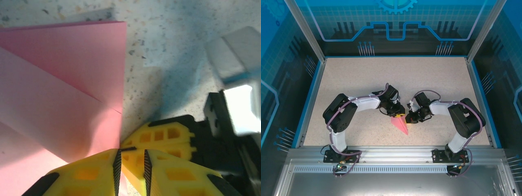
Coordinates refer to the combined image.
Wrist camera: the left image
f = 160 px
How far off is point (103, 175) from the paper at (61, 81) in centimeters? Round it. Just the number.
=> 5
From the camera, how far is the paper at (61, 81) in centimeters? Round it. Just the number.
=> 8
Find the depth of point (127, 15). I need it in centimeters. Round it. Just the number.
=> 8
Tell me: point (204, 58) or point (253, 19), which is nearer the camera?
=> point (204, 58)
Estimate the distance from the camera to point (103, 175). I need it in centimeters. Round it. Just the number.
=> 6
